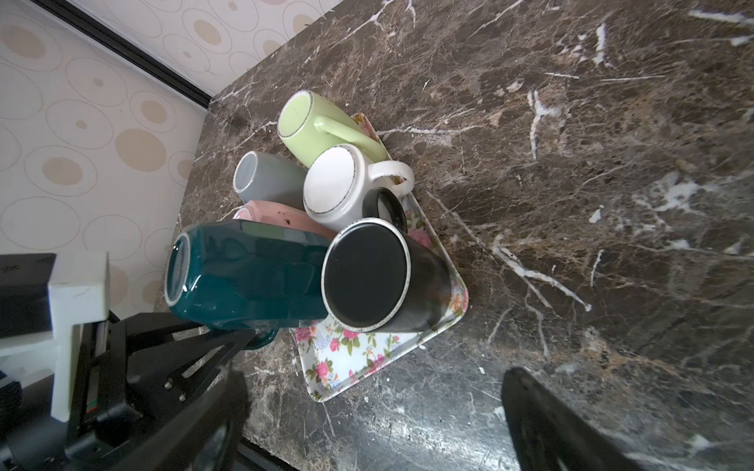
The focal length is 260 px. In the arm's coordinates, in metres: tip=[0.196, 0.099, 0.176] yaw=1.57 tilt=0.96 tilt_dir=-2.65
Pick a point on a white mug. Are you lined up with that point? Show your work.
White mug: at (341, 175)
Spot straight below the gripper: (484, 353)
Gap right in the image ≈ -0.093 m
Gap up in the image ≈ 0.151 m
Image right, in the arm's axes = (cos(yaw), sin(yaw)) = (cos(1.57), sin(1.57)) = (0.001, 1.000)
Image up, in the arm's axes = (-sin(yaw), cos(yaw)) = (-1.000, 0.001)
Move = gap right * image right + gap up * image up = -0.093 * (0.001, 1.000) + 0.151 * (-1.000, 0.001) = (-0.151, -0.093) m
Target = tip + move = (0.196, 0.099) + (-0.151, -0.093) = (0.045, 0.006) m
Length of the move = sqrt((-0.151)^2 + (-0.093)^2) = 0.177 m
Lined up (within 0.02 m)? 0.177 >= 0.02, so no
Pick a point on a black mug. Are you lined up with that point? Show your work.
Black mug: at (386, 278)
Spot straight below the gripper: (484, 353)
Gap right in the image ≈ -0.037 m
Gap up in the image ≈ 0.049 m
Image right, in the arm's axes = (cos(yaw), sin(yaw)) = (cos(1.57), sin(1.57)) = (0.001, 1.000)
Image up, in the arm's axes = (-sin(yaw), cos(yaw)) = (-1.000, 0.001)
Move = gap right * image right + gap up * image up = -0.037 * (0.001, 1.000) + 0.049 * (-1.000, 0.001) = (-0.049, -0.037) m
Target = tip + move = (0.196, 0.099) + (-0.049, -0.037) = (0.147, 0.062) m
Length of the move = sqrt((-0.049)^2 + (-0.037)^2) = 0.061 m
Lined up (within 0.02 m)? 0.061 >= 0.02, so no
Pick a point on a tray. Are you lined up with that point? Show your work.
Tray: at (341, 355)
Spot straight below the gripper: (484, 353)
Gap right in the image ≈ -0.157 m
Gap up in the image ≈ -0.007 m
Image right, in the arm's axes = (cos(yaw), sin(yaw)) = (cos(1.57), sin(1.57)) = (0.001, 1.000)
Image up, in the arm's axes = (-sin(yaw), cos(yaw)) = (-1.000, 0.001)
Move = gap right * image right + gap up * image up = -0.157 * (0.001, 1.000) + (-0.007) * (-1.000, 0.001) = (0.007, -0.157) m
Target = tip + move = (0.196, 0.099) + (0.007, -0.157) = (0.203, -0.058) m
Length of the move = sqrt(0.007^2 + (-0.157)^2) = 0.157 m
Lined up (within 0.02 m)? 0.157 >= 0.02, so no
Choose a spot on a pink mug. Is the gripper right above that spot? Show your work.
Pink mug: at (260, 211)
Spot straight below the gripper: (484, 353)
Gap right in the image ≈ -0.177 m
Gap up in the image ≈ 0.126 m
Image right, in the arm's axes = (cos(yaw), sin(yaw)) = (cos(1.57), sin(1.57)) = (0.001, 1.000)
Image up, in the arm's axes = (-sin(yaw), cos(yaw)) = (-1.000, 0.001)
Move = gap right * image right + gap up * image up = -0.177 * (0.001, 1.000) + 0.126 * (-1.000, 0.001) = (-0.126, -0.177) m
Target = tip + move = (0.196, 0.099) + (-0.126, -0.177) = (0.070, -0.078) m
Length of the move = sqrt((-0.126)^2 + (-0.177)^2) = 0.217 m
Lined up (within 0.02 m)? 0.217 >= 0.02, so no
